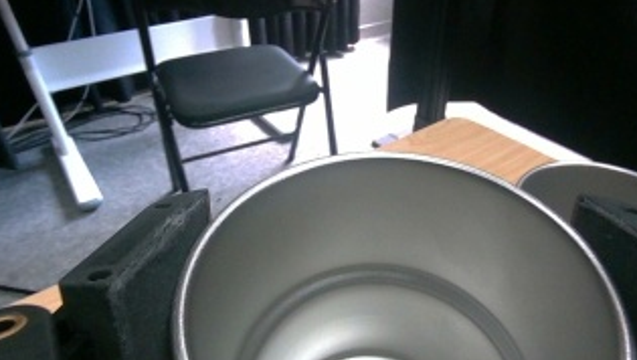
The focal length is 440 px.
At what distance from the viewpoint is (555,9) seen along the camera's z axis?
49.08 inches

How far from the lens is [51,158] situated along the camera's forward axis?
5.608ft

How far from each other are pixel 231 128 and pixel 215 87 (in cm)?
73.3

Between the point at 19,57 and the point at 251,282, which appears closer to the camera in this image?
the point at 251,282

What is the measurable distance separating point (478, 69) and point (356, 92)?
72.0 cm

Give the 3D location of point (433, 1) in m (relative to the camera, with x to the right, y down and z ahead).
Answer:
(0.355, -0.547, 1.348)

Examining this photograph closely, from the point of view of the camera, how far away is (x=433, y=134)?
1.882 feet

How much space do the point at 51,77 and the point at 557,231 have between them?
1827 mm

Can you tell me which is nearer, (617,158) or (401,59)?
(617,158)

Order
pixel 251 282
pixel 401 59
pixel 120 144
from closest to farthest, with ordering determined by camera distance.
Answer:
1. pixel 251 282
2. pixel 401 59
3. pixel 120 144

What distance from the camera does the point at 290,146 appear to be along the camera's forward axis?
1705mm

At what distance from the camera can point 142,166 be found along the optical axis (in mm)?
1657

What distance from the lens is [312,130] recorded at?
1.833m

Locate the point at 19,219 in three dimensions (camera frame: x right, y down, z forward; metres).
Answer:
(-0.939, 0.126, 1.433)

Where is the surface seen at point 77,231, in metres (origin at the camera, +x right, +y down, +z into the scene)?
(-0.732, 0.159, 1.379)

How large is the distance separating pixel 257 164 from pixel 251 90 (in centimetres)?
53.4

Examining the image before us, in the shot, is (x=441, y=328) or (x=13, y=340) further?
(x=441, y=328)

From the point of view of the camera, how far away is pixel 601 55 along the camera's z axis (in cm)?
116.3

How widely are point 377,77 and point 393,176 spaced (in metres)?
2.278

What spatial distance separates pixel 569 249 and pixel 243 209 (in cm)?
5.9

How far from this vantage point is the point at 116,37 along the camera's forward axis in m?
1.649

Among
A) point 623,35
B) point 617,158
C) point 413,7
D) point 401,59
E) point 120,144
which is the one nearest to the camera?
point 623,35

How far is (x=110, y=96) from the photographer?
201.6 cm
